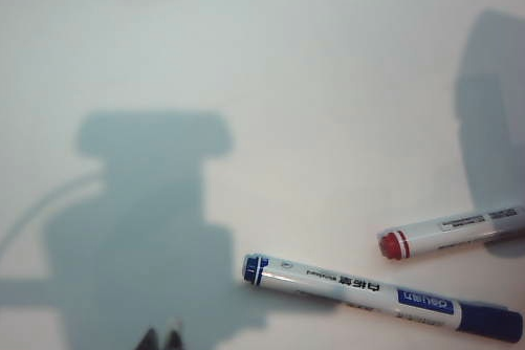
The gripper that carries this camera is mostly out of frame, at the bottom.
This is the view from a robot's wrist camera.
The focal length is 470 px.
1. Whether the blue-capped marker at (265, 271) is to the gripper's right.
Yes.
2. Where along the depth axis is the blue-capped marker, counting from the camera? Reply in plain English.
From the viewpoint of this photo, the blue-capped marker is 10.0 inches away.
